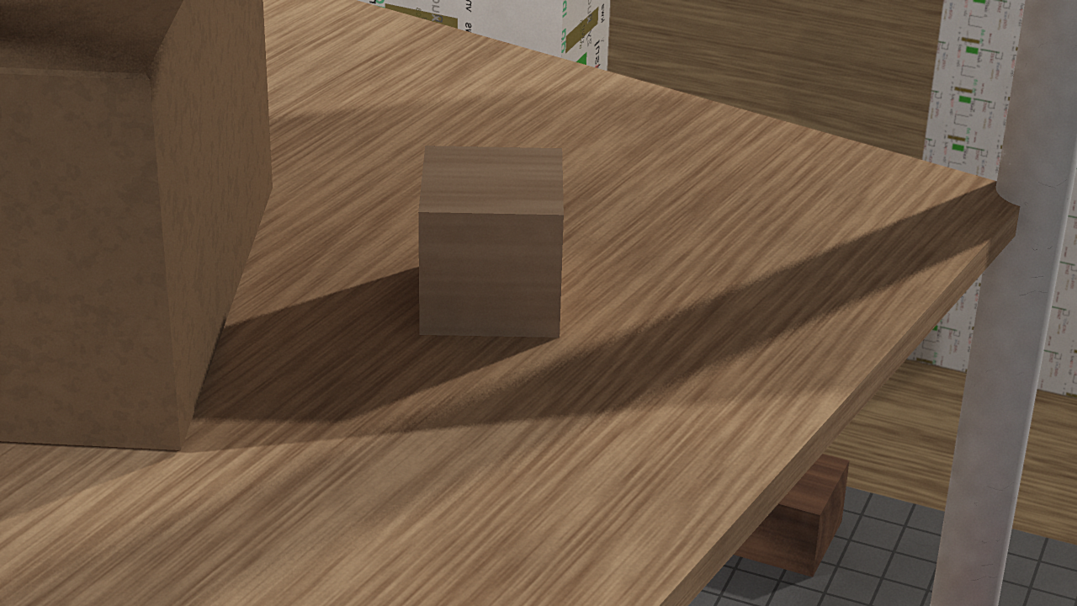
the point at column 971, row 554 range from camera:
54cm.
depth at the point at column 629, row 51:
316cm.
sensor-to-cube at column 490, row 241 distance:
42cm.
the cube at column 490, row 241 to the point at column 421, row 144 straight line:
9cm.
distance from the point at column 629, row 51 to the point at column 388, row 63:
263cm.
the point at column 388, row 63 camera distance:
55cm.
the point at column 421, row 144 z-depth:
51cm.
